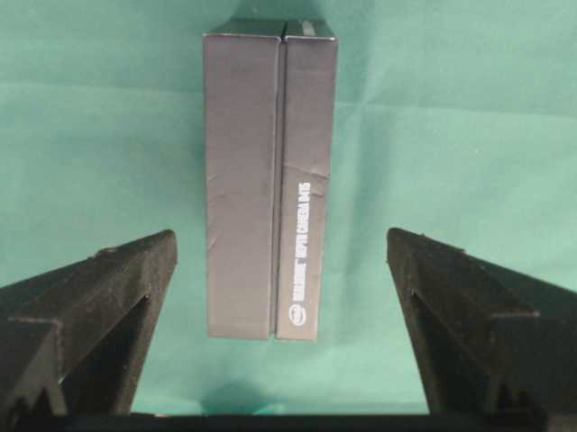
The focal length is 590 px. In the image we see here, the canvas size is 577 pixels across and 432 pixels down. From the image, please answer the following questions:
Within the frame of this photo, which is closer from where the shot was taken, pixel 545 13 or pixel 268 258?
pixel 268 258

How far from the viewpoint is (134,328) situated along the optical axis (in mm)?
130

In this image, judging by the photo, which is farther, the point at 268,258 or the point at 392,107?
the point at 392,107

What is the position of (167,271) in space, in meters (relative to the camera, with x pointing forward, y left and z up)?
(0.150, 0.030, -0.012)

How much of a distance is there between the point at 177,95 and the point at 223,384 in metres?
0.201

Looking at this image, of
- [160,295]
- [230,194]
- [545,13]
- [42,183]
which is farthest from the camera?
[42,183]

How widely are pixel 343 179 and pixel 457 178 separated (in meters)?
0.067

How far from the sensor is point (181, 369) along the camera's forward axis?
15.94 inches

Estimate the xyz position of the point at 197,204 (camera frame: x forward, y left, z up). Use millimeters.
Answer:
(356, 53, 11)

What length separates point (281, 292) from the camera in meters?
0.276

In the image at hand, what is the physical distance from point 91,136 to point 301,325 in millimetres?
167

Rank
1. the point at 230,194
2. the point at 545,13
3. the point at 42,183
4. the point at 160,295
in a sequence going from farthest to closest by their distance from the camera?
1. the point at 42,183
2. the point at 545,13
3. the point at 230,194
4. the point at 160,295

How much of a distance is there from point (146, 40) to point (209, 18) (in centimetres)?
3.7

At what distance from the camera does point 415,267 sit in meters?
0.131

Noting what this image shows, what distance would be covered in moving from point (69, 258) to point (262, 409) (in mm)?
169

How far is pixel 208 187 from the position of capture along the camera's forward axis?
25.6 cm

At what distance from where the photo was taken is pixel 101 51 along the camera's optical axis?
1.057 ft

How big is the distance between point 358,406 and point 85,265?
0.330 meters

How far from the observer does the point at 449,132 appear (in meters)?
0.335

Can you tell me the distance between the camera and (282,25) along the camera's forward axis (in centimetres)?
28.0

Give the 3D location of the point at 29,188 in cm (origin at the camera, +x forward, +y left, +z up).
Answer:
(35.6, 15.5, 2.1)

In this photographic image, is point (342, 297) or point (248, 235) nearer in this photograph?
point (248, 235)

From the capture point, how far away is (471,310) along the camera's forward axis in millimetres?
101
